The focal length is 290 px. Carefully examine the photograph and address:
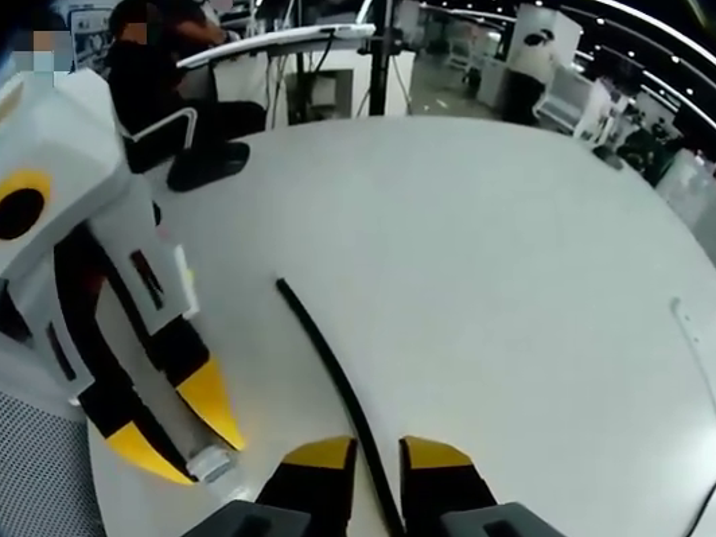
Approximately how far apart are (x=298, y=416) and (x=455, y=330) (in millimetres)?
107

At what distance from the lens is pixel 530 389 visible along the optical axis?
0.14 m

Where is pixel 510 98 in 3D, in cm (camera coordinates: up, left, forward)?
(204.2, -172.5, 254.6)

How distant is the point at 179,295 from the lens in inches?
4.00

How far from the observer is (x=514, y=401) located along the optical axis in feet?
0.45

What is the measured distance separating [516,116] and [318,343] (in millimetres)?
3518

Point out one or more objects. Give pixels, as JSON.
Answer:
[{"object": "black cable", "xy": [329, 357]}]

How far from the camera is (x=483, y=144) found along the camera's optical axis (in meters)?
0.37

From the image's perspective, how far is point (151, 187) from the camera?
28.2cm

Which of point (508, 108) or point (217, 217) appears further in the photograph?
point (508, 108)

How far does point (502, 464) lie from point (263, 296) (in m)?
0.18

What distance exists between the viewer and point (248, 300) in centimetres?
17.8

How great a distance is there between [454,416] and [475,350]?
45 millimetres

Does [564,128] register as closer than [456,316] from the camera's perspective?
No

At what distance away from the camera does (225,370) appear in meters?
0.14

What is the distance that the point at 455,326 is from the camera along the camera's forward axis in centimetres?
17.0

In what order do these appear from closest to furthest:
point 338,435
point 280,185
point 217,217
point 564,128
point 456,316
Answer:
point 338,435 → point 456,316 → point 217,217 → point 280,185 → point 564,128

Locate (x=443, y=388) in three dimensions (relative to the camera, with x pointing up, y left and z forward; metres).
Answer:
(-0.066, -0.048, 0.144)
